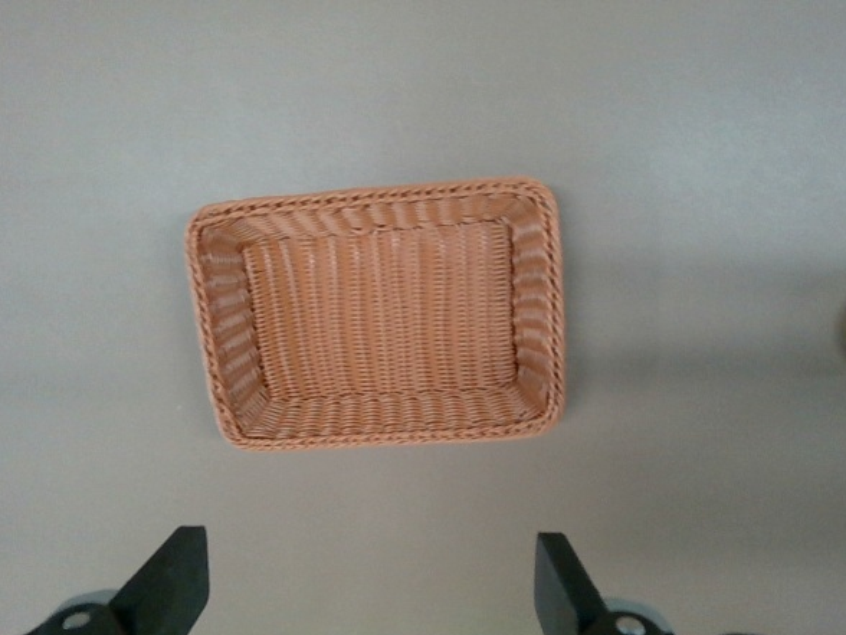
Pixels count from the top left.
- The distance from the gripper fingertips to the brown basket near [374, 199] is what? Round it. Write numbers in words.
- Sixteen inches.
